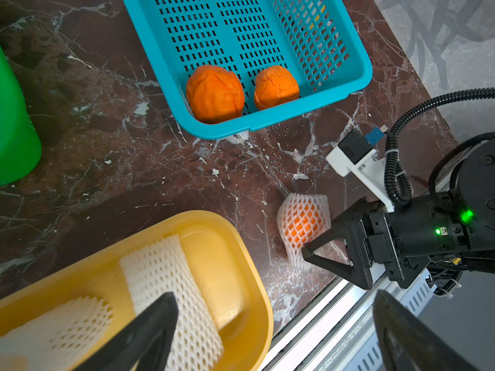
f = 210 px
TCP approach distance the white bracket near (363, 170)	14.4 centimeters
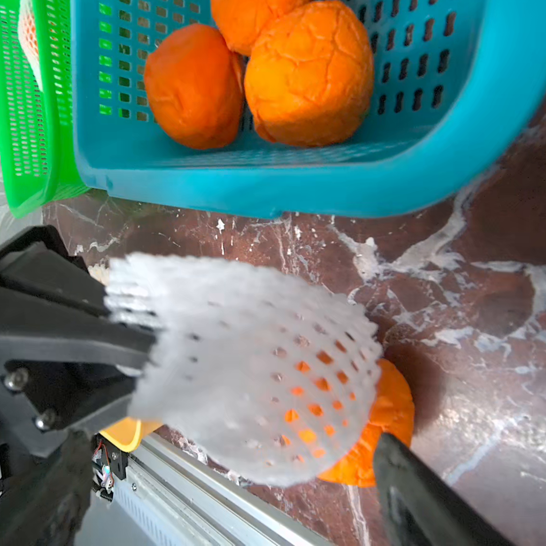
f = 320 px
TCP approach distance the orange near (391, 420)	4.4 centimeters
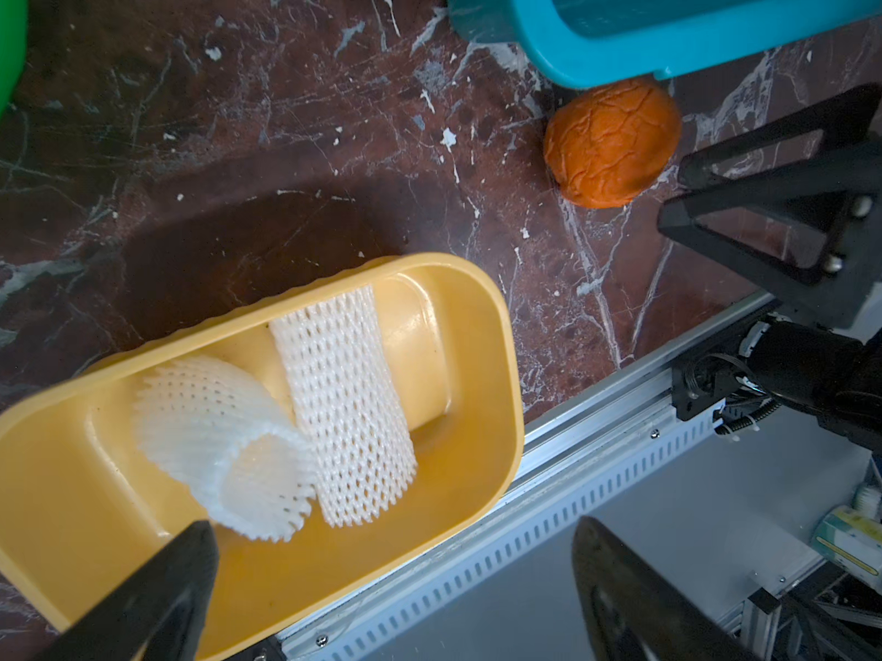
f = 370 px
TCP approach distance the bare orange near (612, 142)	15.9 centimeters
